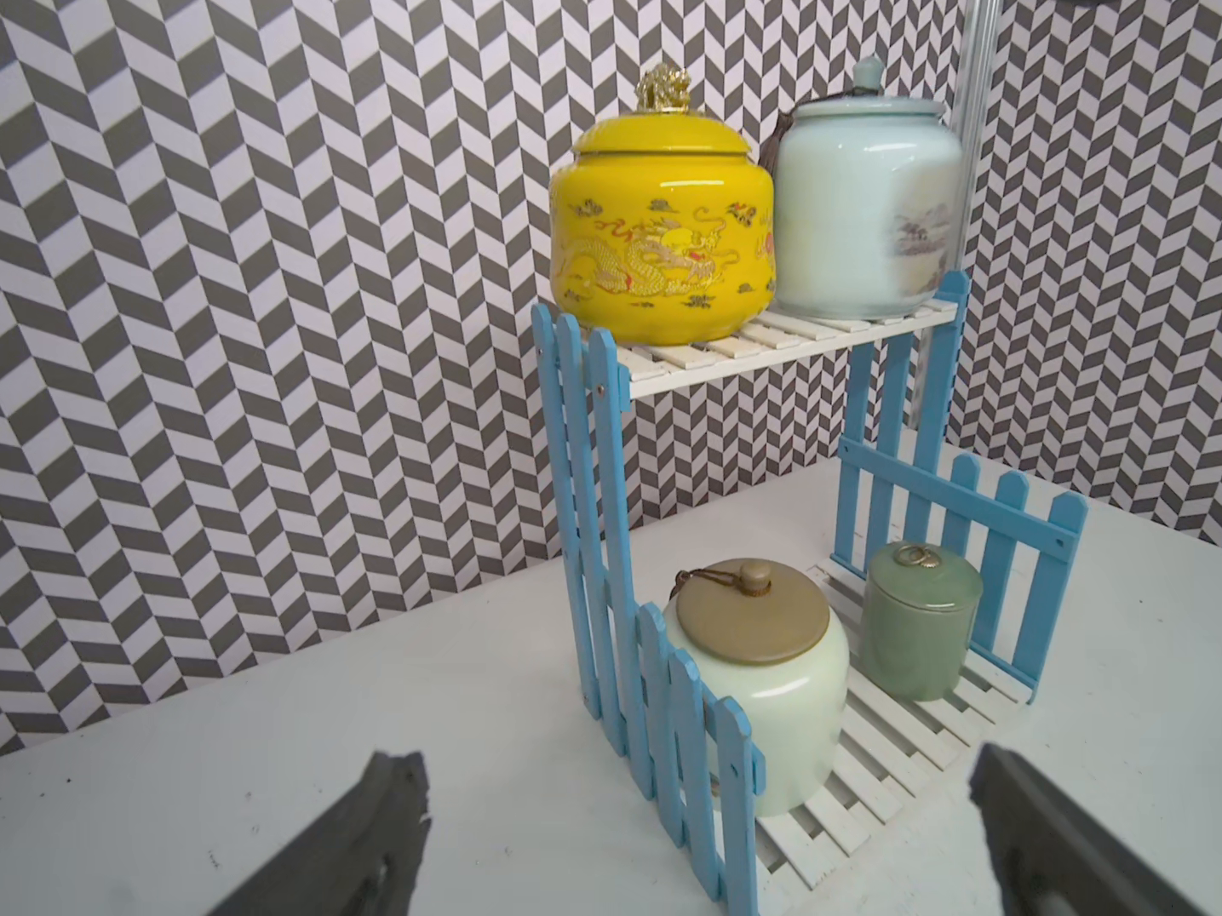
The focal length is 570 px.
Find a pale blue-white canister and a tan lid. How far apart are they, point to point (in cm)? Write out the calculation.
Pale blue-white canister: at (869, 162), depth ≈ 33.2 cm
Tan lid: at (754, 615), depth ≈ 36.5 cm
Gap in the image plane ≈ 26.4 cm
Depth gap = 36.5 - 33.2 = 3.3 cm
Distance = √(gap in the image plane² + depth gap²) = √(26.4² + 3.3²) = 26.6 cm
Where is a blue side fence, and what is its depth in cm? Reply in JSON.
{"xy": [652, 705], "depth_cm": 32.3}
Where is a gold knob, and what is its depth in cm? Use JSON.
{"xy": [663, 88], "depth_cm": 29.9}
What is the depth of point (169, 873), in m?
0.359
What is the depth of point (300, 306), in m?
0.471
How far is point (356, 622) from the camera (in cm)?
57.0
